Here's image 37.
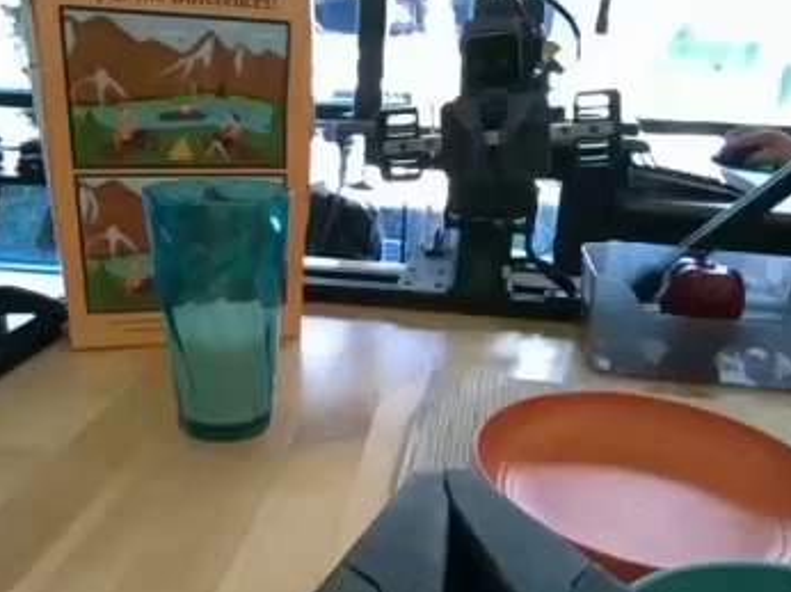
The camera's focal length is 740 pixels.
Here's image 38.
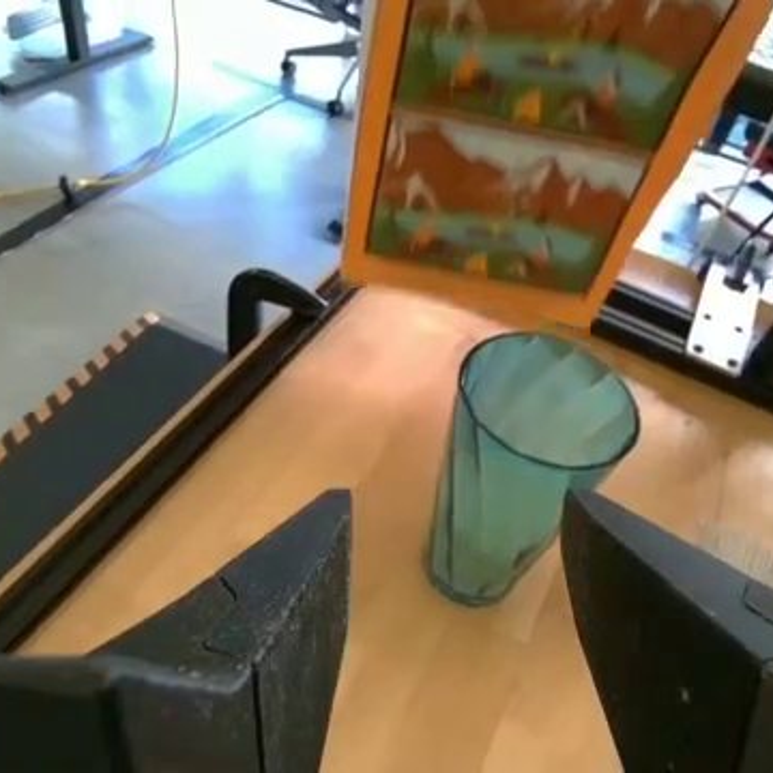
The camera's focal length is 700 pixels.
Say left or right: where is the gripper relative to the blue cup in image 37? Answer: Right
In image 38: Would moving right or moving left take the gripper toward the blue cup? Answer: Right
